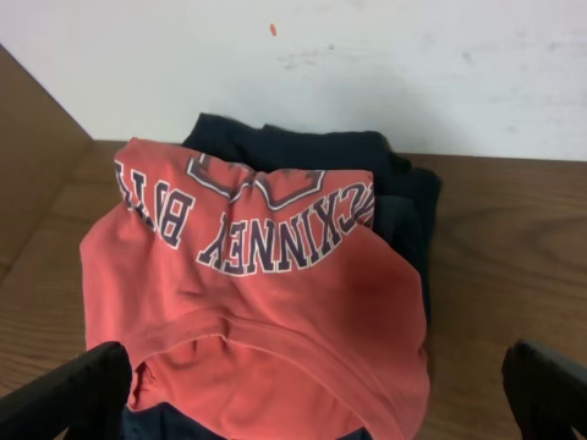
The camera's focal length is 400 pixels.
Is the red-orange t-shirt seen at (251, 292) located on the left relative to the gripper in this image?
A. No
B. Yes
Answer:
B
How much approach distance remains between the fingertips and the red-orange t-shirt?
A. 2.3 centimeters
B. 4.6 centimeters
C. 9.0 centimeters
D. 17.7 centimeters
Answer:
D
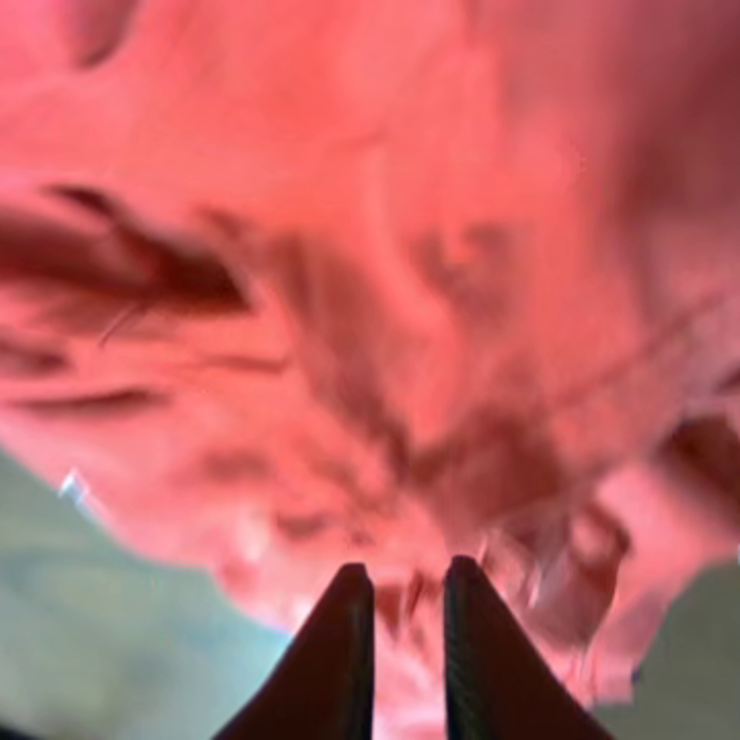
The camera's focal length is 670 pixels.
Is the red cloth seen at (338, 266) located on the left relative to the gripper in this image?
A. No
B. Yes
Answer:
B
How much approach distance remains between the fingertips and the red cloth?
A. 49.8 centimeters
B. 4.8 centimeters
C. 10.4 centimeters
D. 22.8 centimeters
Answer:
C
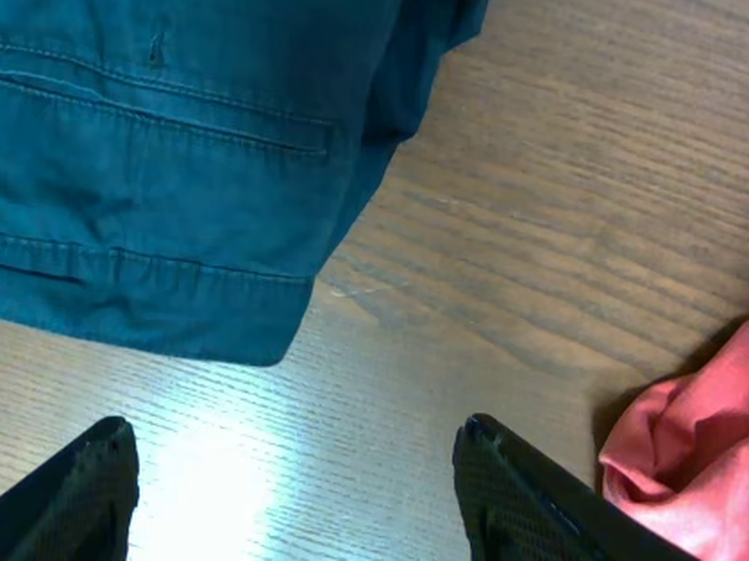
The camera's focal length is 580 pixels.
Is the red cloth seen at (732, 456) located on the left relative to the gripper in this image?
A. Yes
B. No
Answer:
B
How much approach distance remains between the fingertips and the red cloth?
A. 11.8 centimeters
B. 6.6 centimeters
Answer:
A
